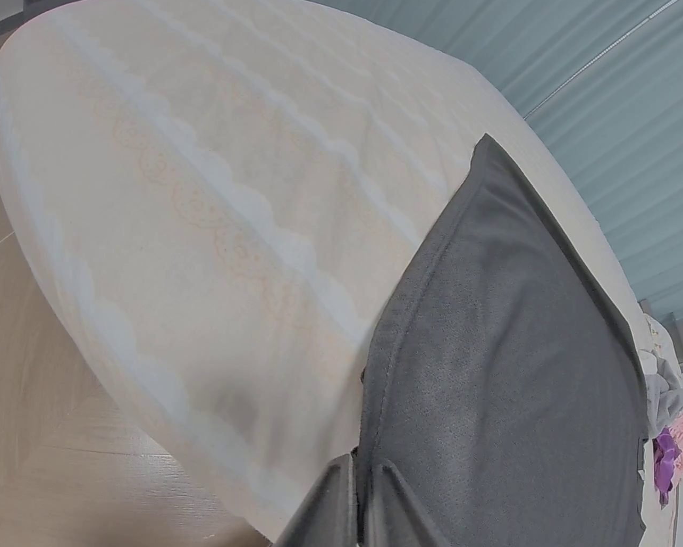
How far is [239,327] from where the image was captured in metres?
0.10

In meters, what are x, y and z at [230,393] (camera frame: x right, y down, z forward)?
(-0.041, 0.042, 0.090)

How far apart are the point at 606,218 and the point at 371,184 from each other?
69.03 inches

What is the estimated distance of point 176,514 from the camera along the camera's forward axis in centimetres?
31.3

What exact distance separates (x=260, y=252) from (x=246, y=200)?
0.091 ft

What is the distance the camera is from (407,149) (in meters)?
0.22

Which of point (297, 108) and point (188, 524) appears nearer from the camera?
point (297, 108)

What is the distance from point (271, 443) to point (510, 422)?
0.14 m

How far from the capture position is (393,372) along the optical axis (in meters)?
0.11

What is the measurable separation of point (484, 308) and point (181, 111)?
0.694 ft

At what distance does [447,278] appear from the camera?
0.16 m

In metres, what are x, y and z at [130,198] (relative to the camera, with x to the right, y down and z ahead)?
(-0.089, -0.035, 0.102)

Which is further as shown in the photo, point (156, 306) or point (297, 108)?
point (297, 108)

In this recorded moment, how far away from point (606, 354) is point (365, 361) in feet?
1.26

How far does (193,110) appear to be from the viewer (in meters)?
0.14

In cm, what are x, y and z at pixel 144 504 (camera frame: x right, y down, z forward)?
(-33.5, 35.5, 29.7)

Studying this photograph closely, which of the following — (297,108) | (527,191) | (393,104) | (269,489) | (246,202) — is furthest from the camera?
(527,191)

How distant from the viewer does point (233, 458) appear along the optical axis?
0.08 metres

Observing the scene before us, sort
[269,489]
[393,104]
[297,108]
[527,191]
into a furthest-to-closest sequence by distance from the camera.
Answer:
[527,191] → [393,104] → [297,108] → [269,489]

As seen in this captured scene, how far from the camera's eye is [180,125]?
128mm

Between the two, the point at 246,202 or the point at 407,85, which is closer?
the point at 246,202

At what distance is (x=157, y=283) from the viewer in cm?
9.5

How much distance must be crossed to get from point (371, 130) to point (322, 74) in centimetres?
8.1
